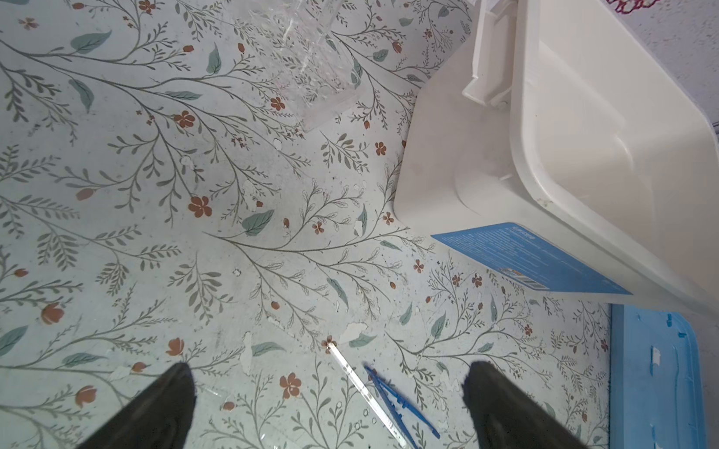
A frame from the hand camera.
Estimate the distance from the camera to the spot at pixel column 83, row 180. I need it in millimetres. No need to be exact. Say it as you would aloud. two hundred two millimetres
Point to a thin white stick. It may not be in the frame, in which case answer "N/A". column 366, row 394
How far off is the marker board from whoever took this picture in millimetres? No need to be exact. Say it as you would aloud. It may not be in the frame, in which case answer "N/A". N/A
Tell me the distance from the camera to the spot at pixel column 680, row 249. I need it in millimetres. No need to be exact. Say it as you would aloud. three hundred fifty-three millimetres
